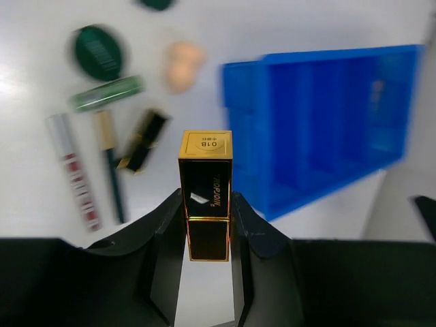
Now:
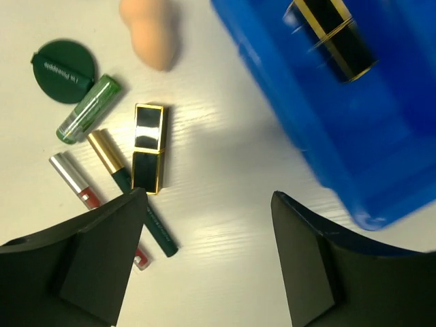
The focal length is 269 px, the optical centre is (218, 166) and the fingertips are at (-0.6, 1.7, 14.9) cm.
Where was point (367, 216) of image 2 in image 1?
[269, 211]
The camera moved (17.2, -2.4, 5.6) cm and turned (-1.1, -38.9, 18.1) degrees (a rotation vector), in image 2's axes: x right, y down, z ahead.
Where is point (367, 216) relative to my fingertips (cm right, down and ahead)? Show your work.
Match in image 1: (269, 211)
Lens distortion: small
Corrected for the turn = (269, 211) rotated by (1.1, 38.9, -18.1) degrees = (551, 160)
Disparity in x = 551 - 367 = 184 px
Pixels from centre = 551 - 218 = 333 px
Depth = (focal length * move right - pixels from centre * move ahead) / disparity = (269 * 17.2 - 333 * 5.6) / 184 = (4626.8 - 1864.8) / 184 = 2762 / 184 = 15.0 cm
Right of the camera ≈ 8.4 cm
Down from the camera ≈ 2.9 cm
Offset = (right, down, depth) - fingertips = (8.4, 2.9, 15.0) - (-0.6, 1.7, 14.9) = (9.0, 1.2, 0.1) cm
Would the fingertips close on that exact spot? no
